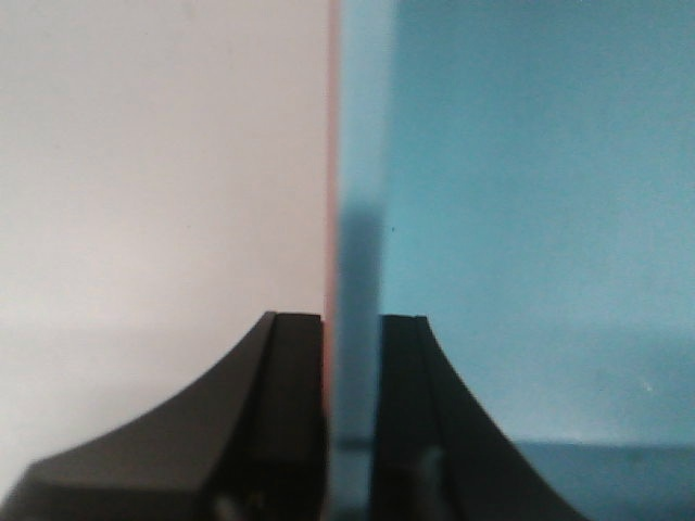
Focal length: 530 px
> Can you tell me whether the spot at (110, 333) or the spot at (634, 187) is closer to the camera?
The spot at (634, 187).
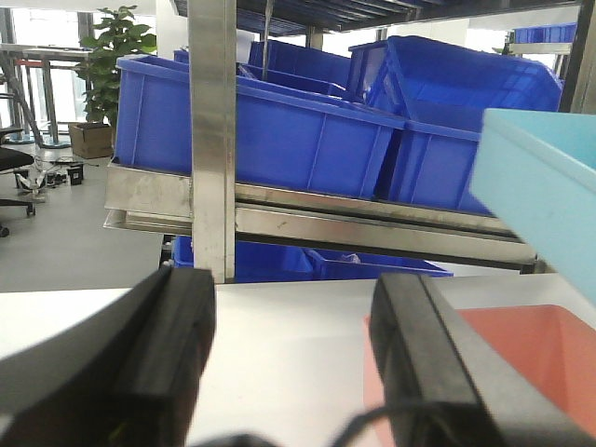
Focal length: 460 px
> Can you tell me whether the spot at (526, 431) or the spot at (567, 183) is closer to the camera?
The spot at (526, 431).
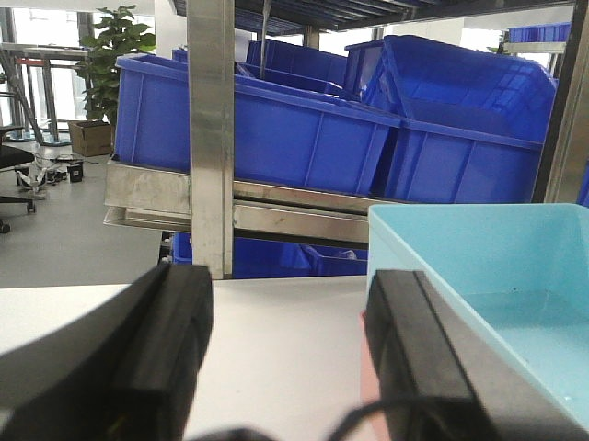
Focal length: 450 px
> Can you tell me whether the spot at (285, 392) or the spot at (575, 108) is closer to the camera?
The spot at (285, 392).
